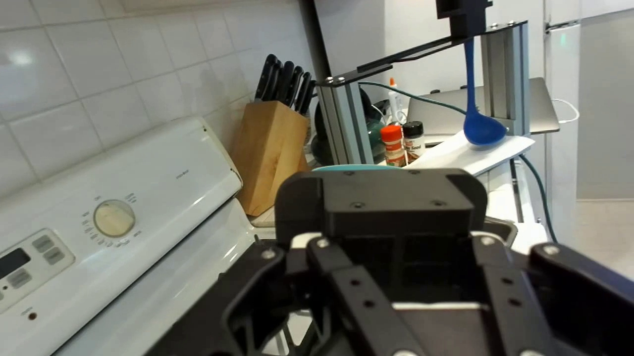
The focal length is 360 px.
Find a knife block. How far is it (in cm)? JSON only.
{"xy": [267, 150], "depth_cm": 80.5}
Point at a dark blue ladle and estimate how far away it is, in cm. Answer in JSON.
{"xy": [485, 131], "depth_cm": 73.5}
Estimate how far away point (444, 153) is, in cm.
75.6
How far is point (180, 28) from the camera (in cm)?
75.2
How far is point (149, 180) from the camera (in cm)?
56.9
